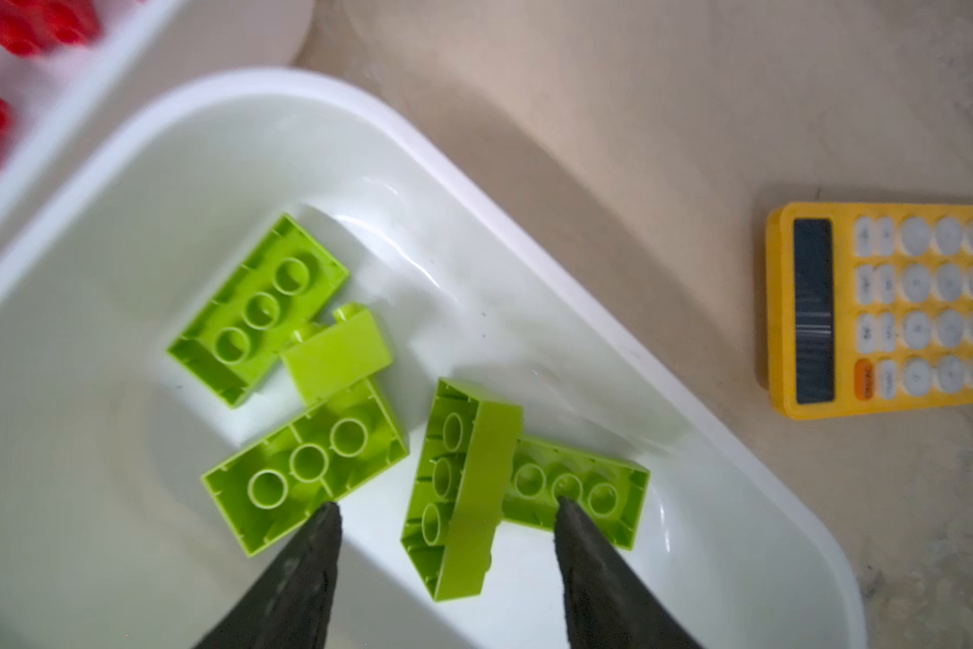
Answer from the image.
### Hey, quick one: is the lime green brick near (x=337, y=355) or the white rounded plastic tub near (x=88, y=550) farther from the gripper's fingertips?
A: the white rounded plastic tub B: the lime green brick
A

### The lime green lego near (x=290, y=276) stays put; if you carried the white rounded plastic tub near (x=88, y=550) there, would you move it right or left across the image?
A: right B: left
A

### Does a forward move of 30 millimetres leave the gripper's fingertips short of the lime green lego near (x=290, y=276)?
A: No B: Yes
B

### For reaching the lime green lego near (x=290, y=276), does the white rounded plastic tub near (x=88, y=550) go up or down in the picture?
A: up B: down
A

